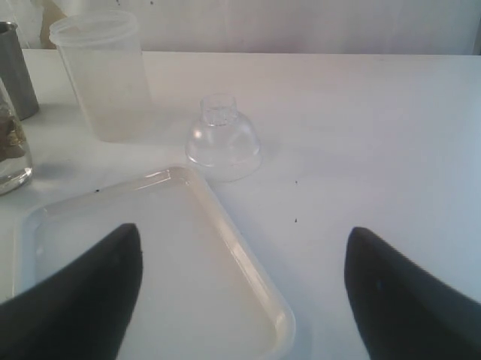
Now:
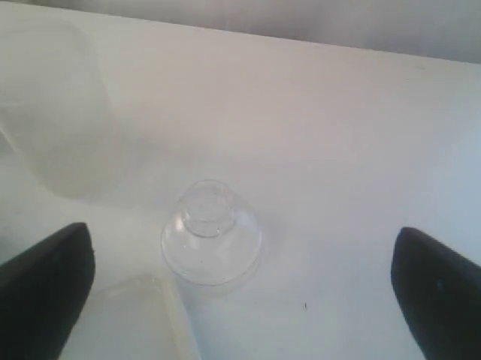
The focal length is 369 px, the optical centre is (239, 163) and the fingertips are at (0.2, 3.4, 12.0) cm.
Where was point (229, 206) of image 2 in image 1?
[233, 102]
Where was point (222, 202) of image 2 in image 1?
[228, 100]
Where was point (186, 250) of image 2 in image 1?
[204, 150]
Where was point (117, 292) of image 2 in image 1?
[153, 174]
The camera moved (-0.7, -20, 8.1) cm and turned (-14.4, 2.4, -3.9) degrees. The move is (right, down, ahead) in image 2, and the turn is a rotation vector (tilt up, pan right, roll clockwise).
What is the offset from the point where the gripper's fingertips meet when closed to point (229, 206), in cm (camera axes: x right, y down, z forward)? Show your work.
Match in image 1: (233, 102)
Lens distortion: small
Without the rotation = (233, 102) rotated by (14.4, -2.4, 3.9) degrees = (224, -1)
Shift in y = -1 − 206 = -207 px
Pixels from centre = -1 − 163 = -164 px
Depth = (focal length × move down − pixels from centre × move ahead) / shift = (369 × (-20) − (-164) × 8.1) / (-207) = (-7380 − (-1328.4)) / (-207) = -6051.6 / (-207) = 29.2 cm
Right of the camera = (x − centre x) × depth / focal length = (229 − 239) × 29.2 / 369 = -0.8 cm
Down from the camera = (y − centre y) × depth / focal length = (206 − 163) × 29.2 / 369 = 3.4 cm
From the fingertips = (right, down, depth) − fingertips = (-0.8, 3.4, 29.2) − (0.2, 3.4, 12.0) = (-1.0, 0.0, 17.2) cm
Between the fingers? no
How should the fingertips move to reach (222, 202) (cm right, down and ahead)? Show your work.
Match in image 1: (228, 100)
Lens distortion: small
Without the rotation = (228, 100) rotated by (14.4, -2.4, 3.9) degrees = (219, -3)
Shift in y = -3 − 202 = -205 px
Pixels from centre = -3 − 163 = -166 px
Depth = (focal length × move down − pixels from centre × move ahead) / shift = (369 × (-20) − (-166) × 8.1) / (-205) = (-7380 − (-1344.6)) / (-205) = -6035.4 / (-205) = 29.4 cm
Right of the camera = (x − centre x) × depth / focal length = (222 − 239) × 29.4 / 369 = -1.4 cm
Down from the camera = (y − centre y) × depth / focal length = (202 − 163) × 29.4 / 369 = 3.1 cm
From the fingertips = (right, down, depth) − fingertips = (-1.4, 3.1, 29.4) − (0.2, 3.4, 12.0) = (-1.6, -0.3, 17.4) cm
Between the fingers? no
